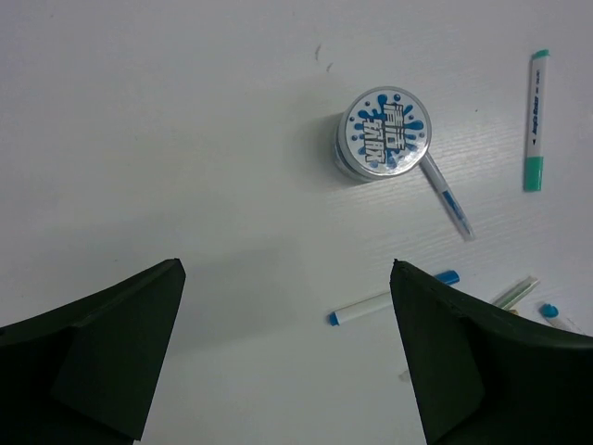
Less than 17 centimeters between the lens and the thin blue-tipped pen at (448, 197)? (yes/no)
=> no
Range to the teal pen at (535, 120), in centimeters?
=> approximately 32.2 centimeters
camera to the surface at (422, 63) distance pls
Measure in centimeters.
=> approximately 32.0 centimeters
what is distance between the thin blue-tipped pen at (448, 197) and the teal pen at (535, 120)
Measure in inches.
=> approximately 4.0 inches
